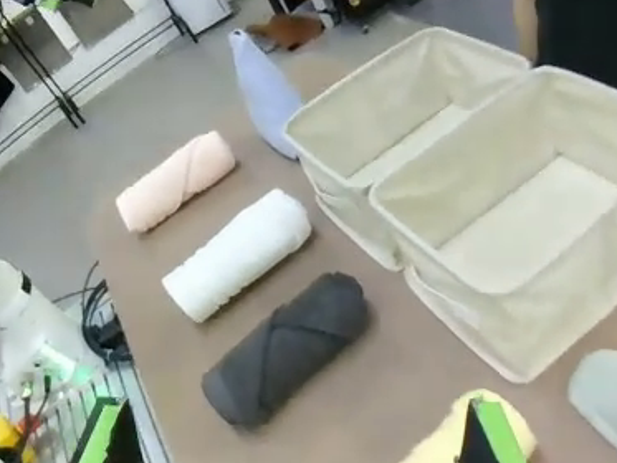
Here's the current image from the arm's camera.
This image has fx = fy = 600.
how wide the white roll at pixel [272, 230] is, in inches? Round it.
3 in

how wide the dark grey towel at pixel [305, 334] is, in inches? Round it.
3 in

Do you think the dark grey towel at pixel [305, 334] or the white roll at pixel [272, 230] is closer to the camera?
the dark grey towel

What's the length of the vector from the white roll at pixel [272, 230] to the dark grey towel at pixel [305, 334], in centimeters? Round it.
19 cm

